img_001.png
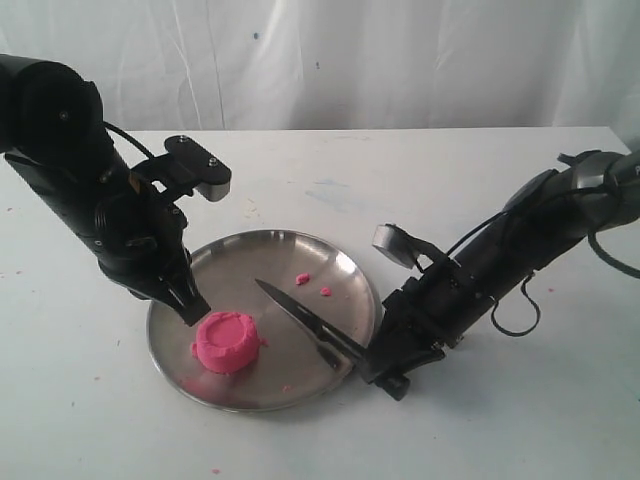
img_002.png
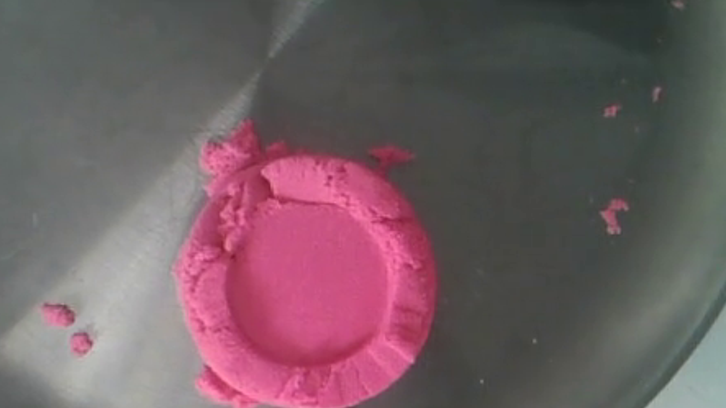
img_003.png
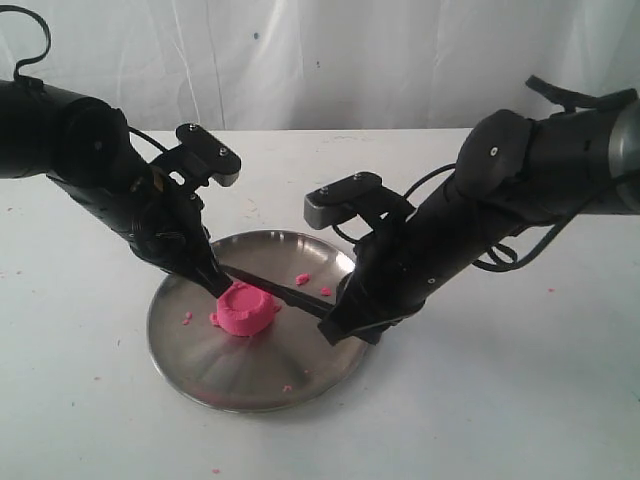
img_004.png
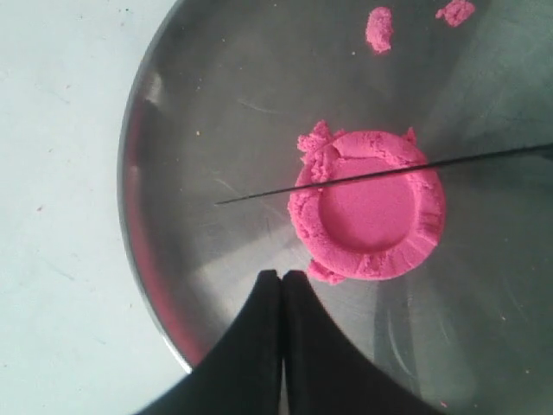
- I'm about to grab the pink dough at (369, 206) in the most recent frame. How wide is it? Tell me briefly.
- I'd put it at 6.4 cm.
